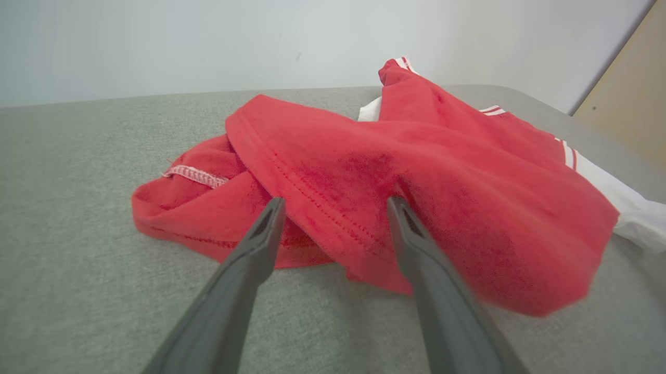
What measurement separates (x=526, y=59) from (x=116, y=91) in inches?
39.52

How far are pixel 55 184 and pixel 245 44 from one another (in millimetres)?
363

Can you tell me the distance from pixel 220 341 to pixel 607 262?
280mm

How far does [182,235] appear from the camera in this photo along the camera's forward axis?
12.8 centimetres

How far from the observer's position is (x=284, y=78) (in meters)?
0.472

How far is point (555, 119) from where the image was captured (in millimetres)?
437

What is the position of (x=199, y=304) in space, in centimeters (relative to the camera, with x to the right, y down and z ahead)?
(-3.4, 2.7, 6.3)

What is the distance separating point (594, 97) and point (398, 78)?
130.9 cm

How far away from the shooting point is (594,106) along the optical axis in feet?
3.303

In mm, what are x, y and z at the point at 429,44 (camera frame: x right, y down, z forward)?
(216, -347, 555)

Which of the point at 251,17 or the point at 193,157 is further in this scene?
the point at 251,17

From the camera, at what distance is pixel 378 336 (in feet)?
0.398

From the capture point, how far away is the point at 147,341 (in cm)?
10.2

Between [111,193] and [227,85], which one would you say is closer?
[111,193]

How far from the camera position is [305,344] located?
11.3cm

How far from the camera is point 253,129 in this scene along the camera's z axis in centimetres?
16.3

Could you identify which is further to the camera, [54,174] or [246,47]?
[246,47]
